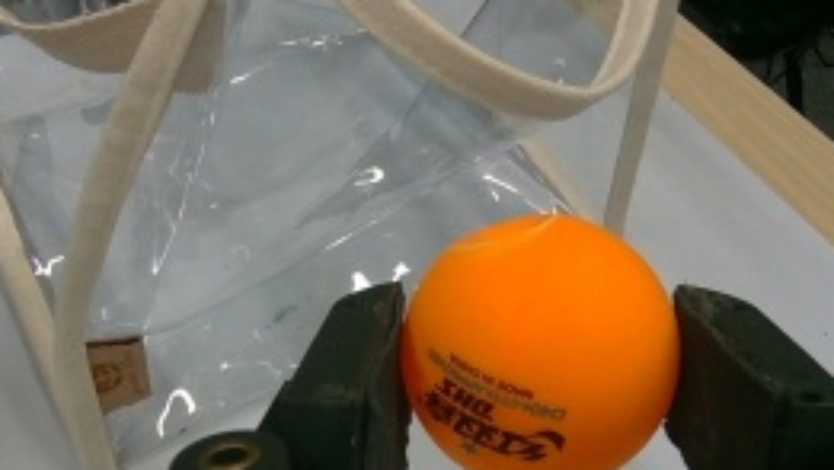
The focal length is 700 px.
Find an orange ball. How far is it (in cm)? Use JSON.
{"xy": [541, 340], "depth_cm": 7.3}
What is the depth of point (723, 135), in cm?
43.9
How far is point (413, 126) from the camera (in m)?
0.378
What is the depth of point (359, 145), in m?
0.366
